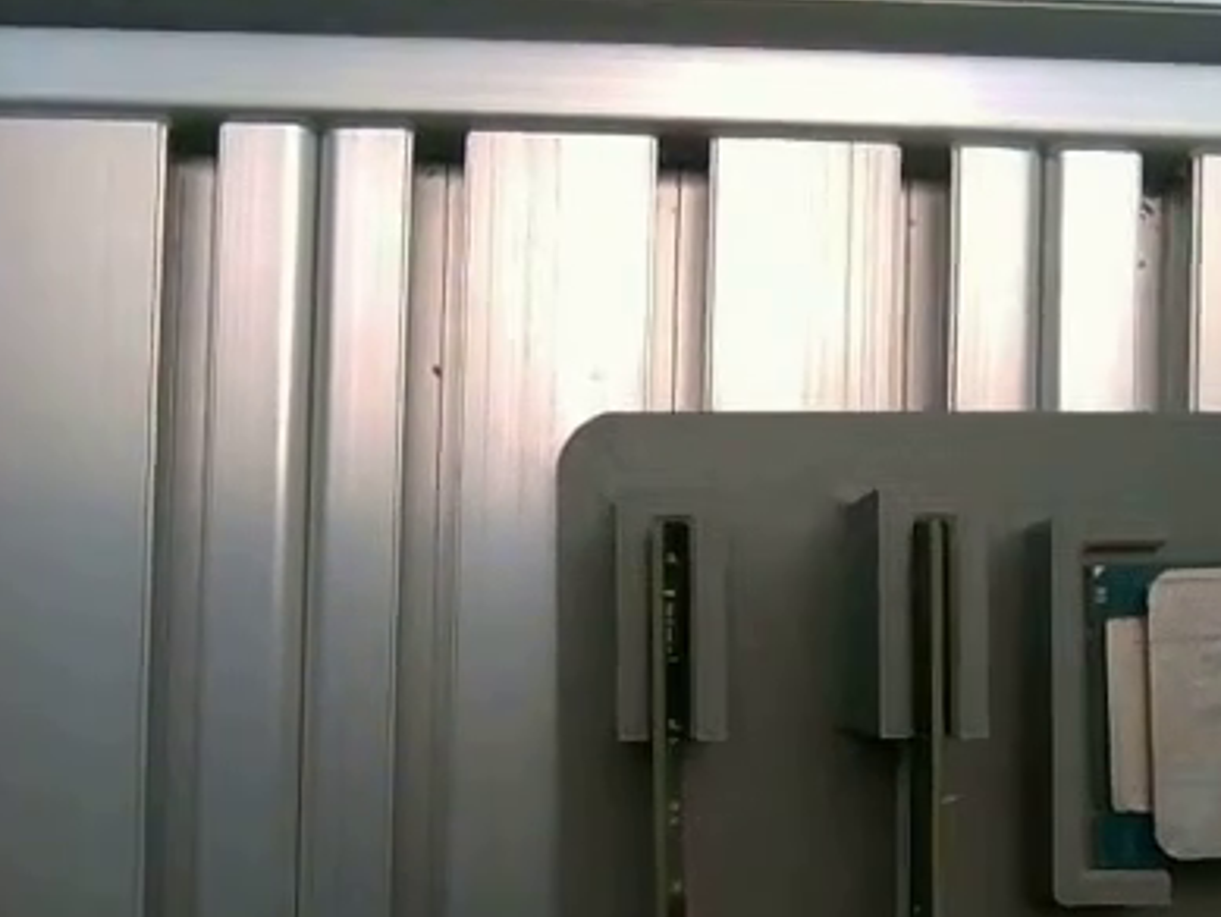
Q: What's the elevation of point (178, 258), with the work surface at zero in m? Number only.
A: 0.000
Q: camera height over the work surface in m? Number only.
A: 0.200
